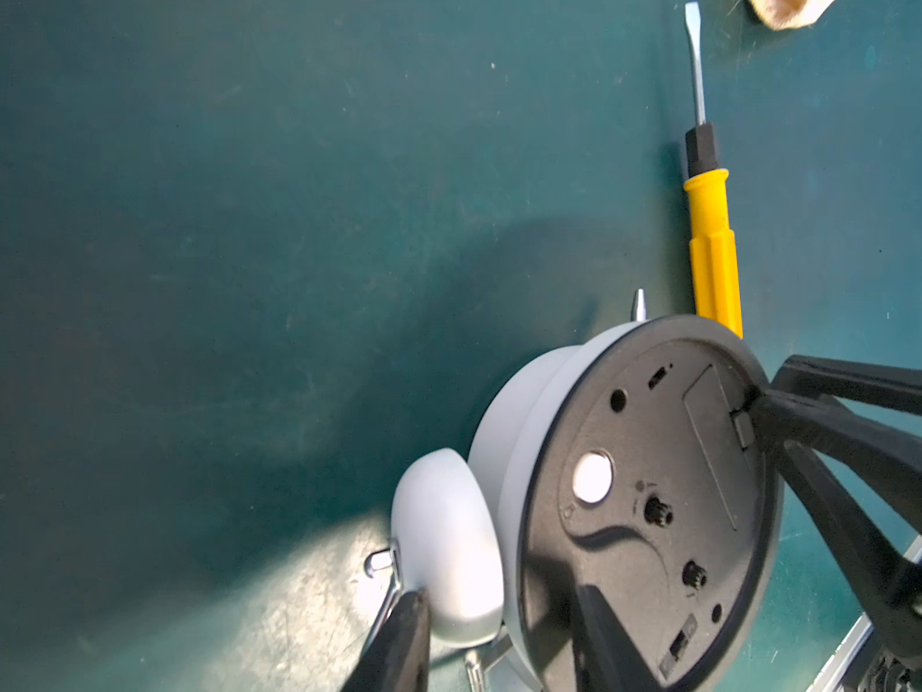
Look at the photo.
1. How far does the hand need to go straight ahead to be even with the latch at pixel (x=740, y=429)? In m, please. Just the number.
0.048
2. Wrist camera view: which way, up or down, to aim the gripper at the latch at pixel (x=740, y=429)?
up
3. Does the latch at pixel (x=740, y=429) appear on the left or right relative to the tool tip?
right
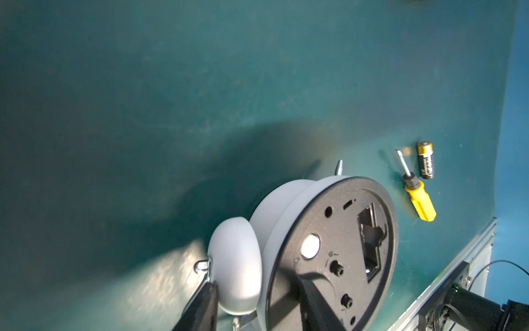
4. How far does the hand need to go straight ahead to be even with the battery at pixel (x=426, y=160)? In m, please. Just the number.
0.158
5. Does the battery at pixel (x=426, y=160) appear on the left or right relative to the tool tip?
right
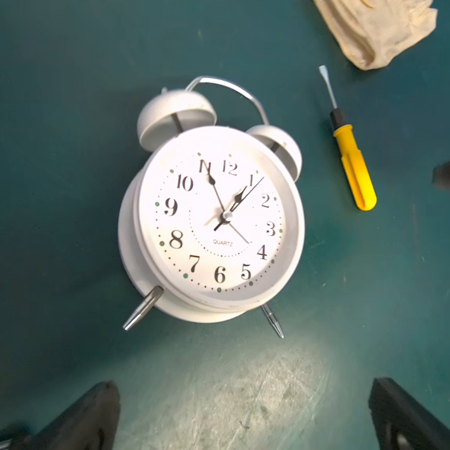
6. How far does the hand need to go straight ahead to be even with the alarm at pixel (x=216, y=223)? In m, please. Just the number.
0.073
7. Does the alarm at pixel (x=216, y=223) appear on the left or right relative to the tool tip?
left
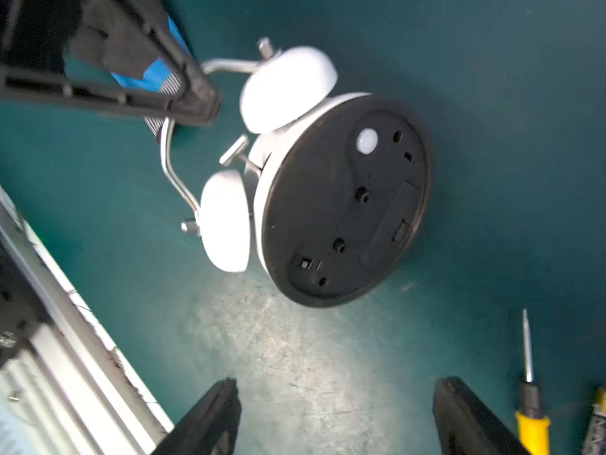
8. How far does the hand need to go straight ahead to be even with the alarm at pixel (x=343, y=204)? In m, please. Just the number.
0.091
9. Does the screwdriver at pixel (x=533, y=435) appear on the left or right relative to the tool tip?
right
